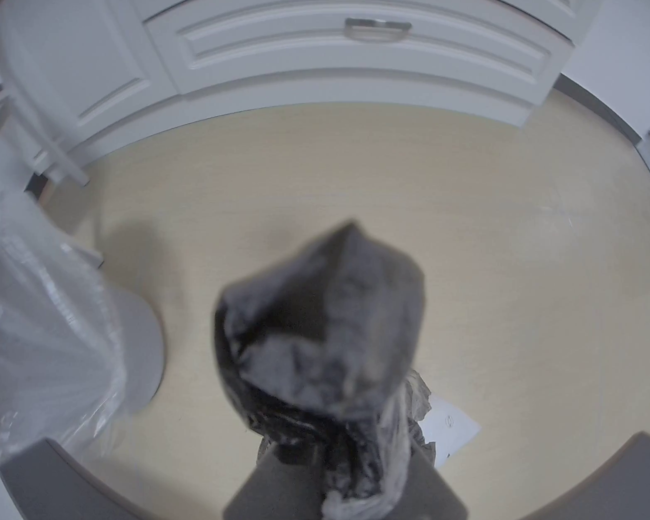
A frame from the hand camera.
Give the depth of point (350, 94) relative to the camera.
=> 0.384 meters.
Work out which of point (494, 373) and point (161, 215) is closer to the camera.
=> Point (494, 373).
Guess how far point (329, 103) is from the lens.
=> 0.403 meters.
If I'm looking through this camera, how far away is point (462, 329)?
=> 0.231 meters.
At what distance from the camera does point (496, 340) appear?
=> 0.220 meters.
